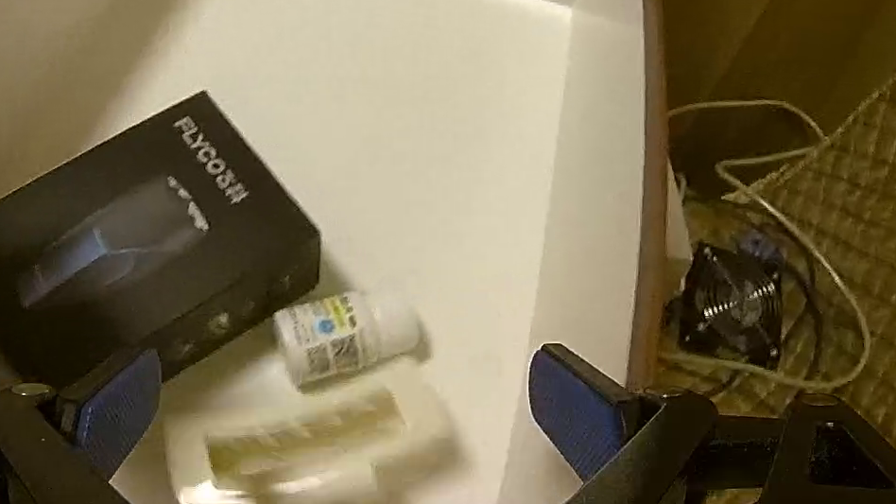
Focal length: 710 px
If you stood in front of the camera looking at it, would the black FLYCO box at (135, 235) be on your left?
No
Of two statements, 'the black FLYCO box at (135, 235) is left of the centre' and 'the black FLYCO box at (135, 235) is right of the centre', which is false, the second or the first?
The second
